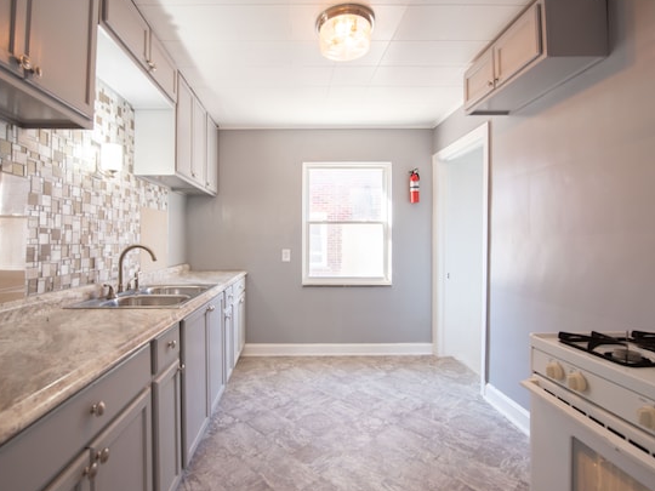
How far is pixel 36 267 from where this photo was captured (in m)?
1.61

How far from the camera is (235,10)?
179cm

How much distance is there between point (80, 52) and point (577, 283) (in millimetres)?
2483

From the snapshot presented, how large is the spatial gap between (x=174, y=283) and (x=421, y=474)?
2.09 metres

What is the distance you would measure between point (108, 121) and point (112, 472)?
1.96m

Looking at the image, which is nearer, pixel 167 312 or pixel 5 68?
pixel 5 68

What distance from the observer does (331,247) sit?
379cm

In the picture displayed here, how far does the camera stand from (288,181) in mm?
3713

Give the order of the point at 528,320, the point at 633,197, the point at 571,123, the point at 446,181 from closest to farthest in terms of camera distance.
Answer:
1. the point at 633,197
2. the point at 571,123
3. the point at 528,320
4. the point at 446,181

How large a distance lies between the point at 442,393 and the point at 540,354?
1.97 meters

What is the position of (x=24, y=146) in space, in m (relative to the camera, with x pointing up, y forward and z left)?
(0.44, 1.52, 1.34)

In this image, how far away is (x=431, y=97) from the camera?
2.95m

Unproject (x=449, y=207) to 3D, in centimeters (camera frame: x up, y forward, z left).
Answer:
(40, 358, -129)

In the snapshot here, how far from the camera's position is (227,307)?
2741 mm

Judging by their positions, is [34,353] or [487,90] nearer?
[34,353]

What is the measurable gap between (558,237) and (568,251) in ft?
0.35

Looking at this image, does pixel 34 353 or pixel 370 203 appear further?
pixel 370 203

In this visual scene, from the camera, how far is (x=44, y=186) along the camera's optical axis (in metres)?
1.63

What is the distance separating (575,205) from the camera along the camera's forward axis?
1755mm

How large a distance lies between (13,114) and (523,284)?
277cm

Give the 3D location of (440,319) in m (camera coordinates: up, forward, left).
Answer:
(-0.79, 3.65, -1.22)

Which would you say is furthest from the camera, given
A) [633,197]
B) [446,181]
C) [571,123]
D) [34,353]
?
[446,181]

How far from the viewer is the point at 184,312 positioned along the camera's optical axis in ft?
5.39
